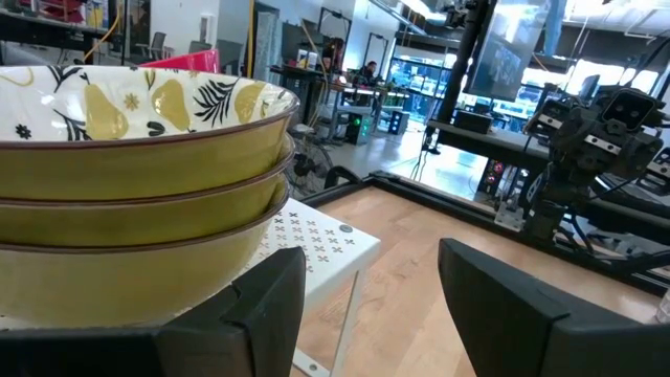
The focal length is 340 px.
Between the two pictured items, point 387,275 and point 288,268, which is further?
point 387,275

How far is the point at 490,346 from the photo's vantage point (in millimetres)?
77

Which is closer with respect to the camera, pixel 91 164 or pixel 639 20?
pixel 91 164

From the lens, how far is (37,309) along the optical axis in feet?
0.301

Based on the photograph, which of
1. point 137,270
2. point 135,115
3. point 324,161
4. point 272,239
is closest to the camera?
point 137,270

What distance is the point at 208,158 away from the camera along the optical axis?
0.092m

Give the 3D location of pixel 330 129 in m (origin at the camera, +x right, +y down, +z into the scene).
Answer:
(-0.108, -0.888, 4.780)

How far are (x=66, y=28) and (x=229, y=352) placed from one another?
10.037 feet

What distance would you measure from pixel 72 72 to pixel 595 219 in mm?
1007

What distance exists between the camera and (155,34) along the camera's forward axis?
4923 mm

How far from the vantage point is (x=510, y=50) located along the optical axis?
1.283 meters

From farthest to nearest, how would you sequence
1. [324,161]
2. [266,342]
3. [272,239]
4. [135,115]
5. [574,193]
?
[324,161], [574,193], [272,239], [135,115], [266,342]

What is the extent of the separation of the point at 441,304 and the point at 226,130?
0.395m

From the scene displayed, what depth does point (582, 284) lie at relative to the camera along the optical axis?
56.5 cm

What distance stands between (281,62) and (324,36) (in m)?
0.714

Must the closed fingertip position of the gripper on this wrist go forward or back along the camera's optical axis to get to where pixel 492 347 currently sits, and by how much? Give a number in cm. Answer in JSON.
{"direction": "back", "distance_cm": 3.3}

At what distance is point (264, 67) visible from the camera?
4.852 m

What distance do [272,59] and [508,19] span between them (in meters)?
4.148

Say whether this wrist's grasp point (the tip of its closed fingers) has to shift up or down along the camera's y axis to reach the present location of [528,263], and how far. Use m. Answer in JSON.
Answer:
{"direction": "down", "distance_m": 0.107}

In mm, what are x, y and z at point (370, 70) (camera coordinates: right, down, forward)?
(451, -1706, 4744)

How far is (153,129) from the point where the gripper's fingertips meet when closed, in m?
0.126

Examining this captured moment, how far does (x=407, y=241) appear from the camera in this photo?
570 mm

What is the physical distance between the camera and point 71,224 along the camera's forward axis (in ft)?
0.269

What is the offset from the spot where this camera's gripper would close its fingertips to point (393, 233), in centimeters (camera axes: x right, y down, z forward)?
(8.6, 5.1, 48.1)

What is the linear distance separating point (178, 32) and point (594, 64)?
5610mm

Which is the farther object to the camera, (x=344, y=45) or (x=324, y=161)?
(x=344, y=45)

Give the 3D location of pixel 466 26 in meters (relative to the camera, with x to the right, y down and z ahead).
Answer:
(0.420, -0.542, 1.101)
